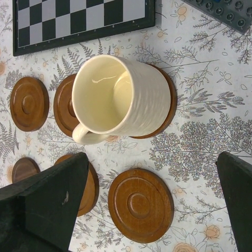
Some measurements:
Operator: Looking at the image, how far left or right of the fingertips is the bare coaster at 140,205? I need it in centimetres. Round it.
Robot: left: 2 centimetres
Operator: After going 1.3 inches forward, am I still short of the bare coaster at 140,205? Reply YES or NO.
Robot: YES
